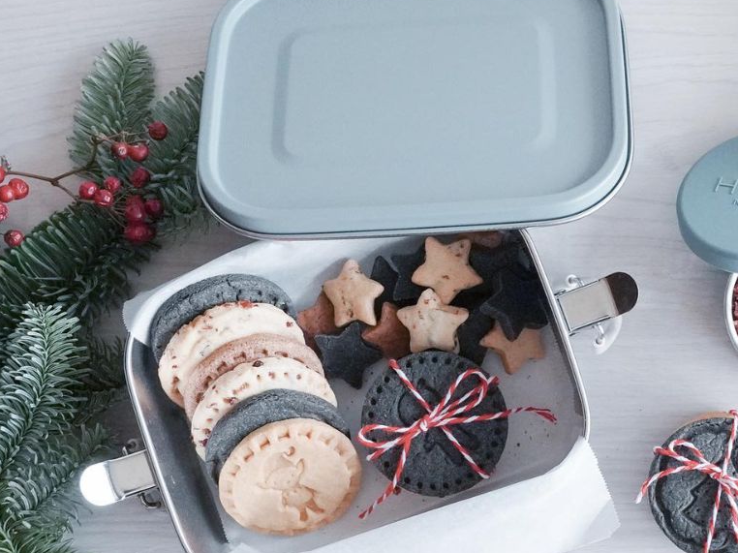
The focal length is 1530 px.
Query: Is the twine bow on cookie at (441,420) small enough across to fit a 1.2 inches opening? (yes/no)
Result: No.
